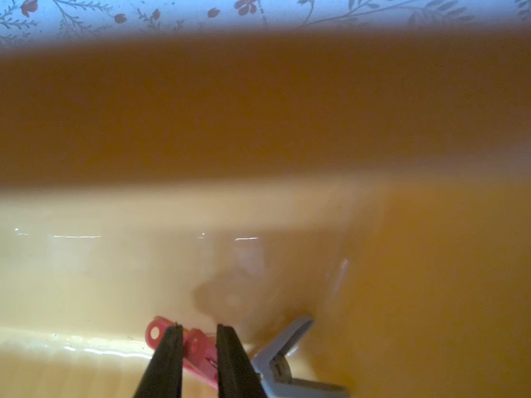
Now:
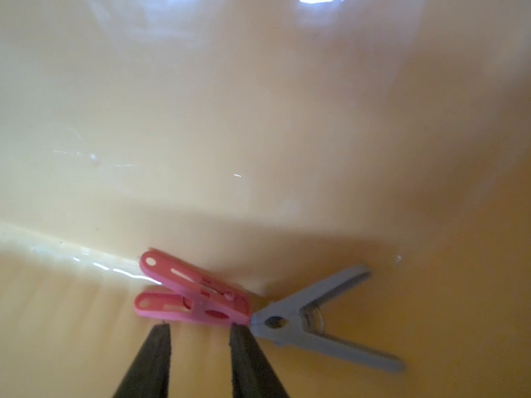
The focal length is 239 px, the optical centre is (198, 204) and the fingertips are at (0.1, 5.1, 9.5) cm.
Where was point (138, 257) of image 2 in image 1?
[138, 332]
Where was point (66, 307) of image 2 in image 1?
out of view
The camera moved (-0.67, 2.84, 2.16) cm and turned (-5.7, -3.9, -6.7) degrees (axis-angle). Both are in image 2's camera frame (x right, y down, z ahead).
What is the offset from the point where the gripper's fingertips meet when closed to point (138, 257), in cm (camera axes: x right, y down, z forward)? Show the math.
Same point in image 1: (138, 332)
Lens distortion: small, but non-square pixels can throw off triangulation
Estimated depth ~ 12.9 cm
Right of the camera ~ -3.2 cm
Down from the camera ~ 2.7 cm
From the fingertips = (right, down, depth) - fingertips = (-3.2, 2.7, 12.9) - (0.1, 5.1, 9.5) = (-3.3, -2.4, 3.4) cm
Between the fingers? no
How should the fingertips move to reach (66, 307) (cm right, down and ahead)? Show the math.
Same point in image 1: out of view, so can't triangulate
Estimated depth ~ 12.5 cm
Right of the camera ~ -6.9 cm
Down from the camera ~ 5.0 cm
From the fingertips = (right, down, depth) - fingertips = (-6.9, 5.0, 12.5) - (0.1, 5.1, 9.5) = (-7.0, -0.1, 3.0) cm
Between the fingers? no
